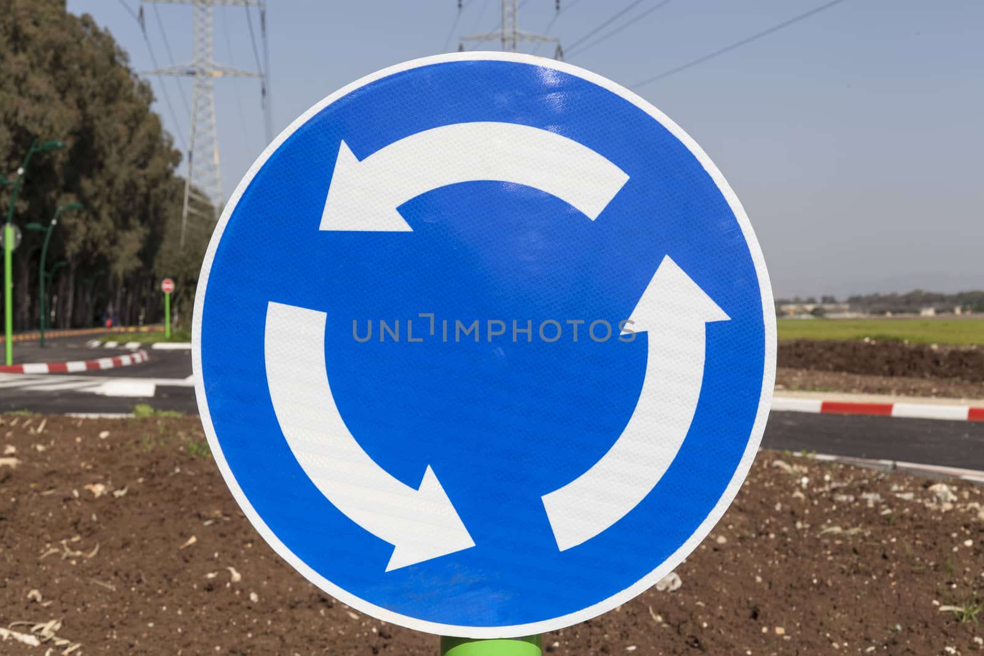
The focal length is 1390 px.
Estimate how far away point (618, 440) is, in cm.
143.4
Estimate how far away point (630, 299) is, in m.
1.423
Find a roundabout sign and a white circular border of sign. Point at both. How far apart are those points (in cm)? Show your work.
Roundabout sign: pixel (484, 344), depth: about 142.9 cm
White circular border of sign: pixel (700, 528), depth: about 143.1 cm
Offset across the image: about 29.3 cm
Depth offset = 143.1 - 142.9 = 0.2 cm
Distance = sqrt(offset across the image^2 + depth offset^2) = sqrt(29.3^2 + 0.2^2) = 29.3 cm
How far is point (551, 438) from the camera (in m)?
1.430
